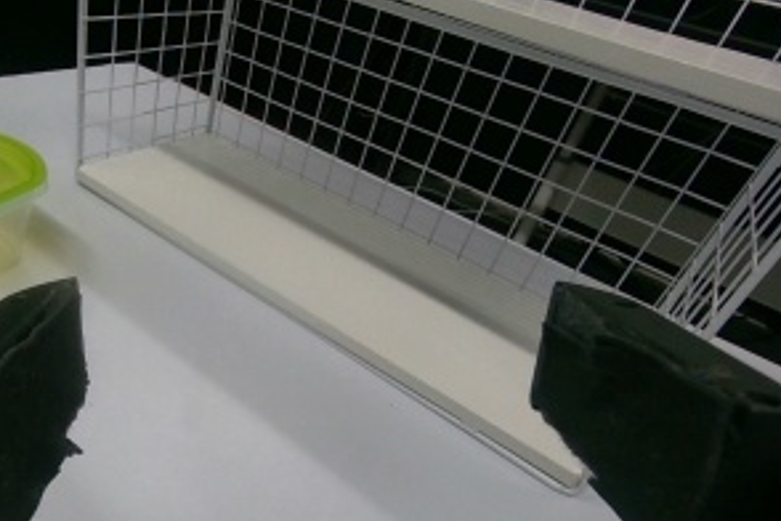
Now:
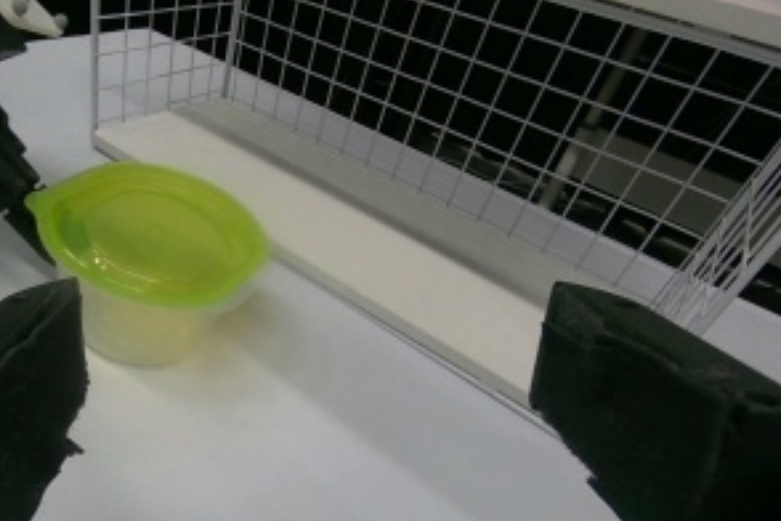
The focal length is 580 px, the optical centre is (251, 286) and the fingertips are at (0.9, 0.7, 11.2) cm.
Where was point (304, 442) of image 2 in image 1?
[278, 476]
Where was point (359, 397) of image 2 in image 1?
[337, 434]
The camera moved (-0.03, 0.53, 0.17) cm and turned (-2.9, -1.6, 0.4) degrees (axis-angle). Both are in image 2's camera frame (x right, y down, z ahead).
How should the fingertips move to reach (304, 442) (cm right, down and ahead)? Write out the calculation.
Same point in image 1: (278, 476)
Lens distortion: small
Without the rotation = (278, 476) rotated by (2.9, 1.6, -0.4) degrees = (295, 444)
Shift in x = 295 − 304 = -9 px, too small to triangulate
Depth by eye ≈ 26.8 cm
Right of the camera = (x − centre x) × depth / focal length = (304 − 251) × 26.8 / 580 = 2.4 cm
Down from the camera = (y − centre y) × depth / focal length = (442 − 286) × 26.8 / 580 = 7.2 cm
From the fingertips = (right, down, depth) − fingertips = (2.4, 7.2, 26.8) − (0.9, 0.7, 11.2) = (1.5, 6.5, 15.6) cm
Between the fingers? no
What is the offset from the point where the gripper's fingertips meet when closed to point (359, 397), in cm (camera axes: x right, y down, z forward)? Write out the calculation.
Same point in image 1: (337, 434)
Lens distortion: small
Without the rotation = (337, 434) rotated by (2.9, 1.6, -0.4) degrees = (353, 403)
Shift in x = 353 − 359 = -6 px, too small to triangulate
Depth by eye ≈ 29.7 cm
Right of the camera = (x − centre x) × depth / focal length = (359 − 251) × 29.7 / 580 = 5.5 cm
Down from the camera = (y − centre y) × depth / focal length = (397 − 286) × 29.7 / 580 = 5.7 cm
From the fingertips = (right, down, depth) − fingertips = (5.5, 5.7, 29.7) − (0.9, 0.7, 11.2) = (4.6, 5.0, 18.5) cm
Between the fingers? no
